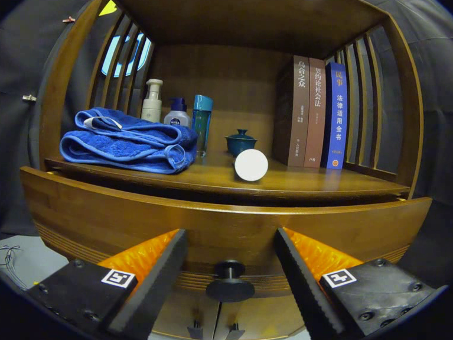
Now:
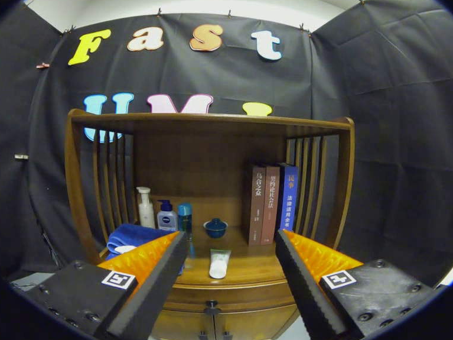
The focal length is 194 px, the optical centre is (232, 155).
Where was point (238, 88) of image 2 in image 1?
hidden
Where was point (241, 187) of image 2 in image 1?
[274, 102]
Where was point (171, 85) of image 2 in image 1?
hidden
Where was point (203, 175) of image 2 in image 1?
[229, 84]
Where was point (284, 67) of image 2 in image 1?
hidden
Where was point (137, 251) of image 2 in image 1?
on the gripper
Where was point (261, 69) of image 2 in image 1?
hidden
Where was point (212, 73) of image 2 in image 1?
hidden
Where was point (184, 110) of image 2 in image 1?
hidden
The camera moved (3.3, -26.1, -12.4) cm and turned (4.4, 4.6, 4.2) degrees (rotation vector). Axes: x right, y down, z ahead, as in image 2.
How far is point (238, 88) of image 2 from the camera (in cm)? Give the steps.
Same point in image 1: hidden, so can't triangulate
Depth by eye ≈ 98.3 cm
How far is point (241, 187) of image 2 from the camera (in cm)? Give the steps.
Same point in image 1: (274, 102)
Lens distortion: too large to triangulate
Depth by eye ≈ 66.0 cm
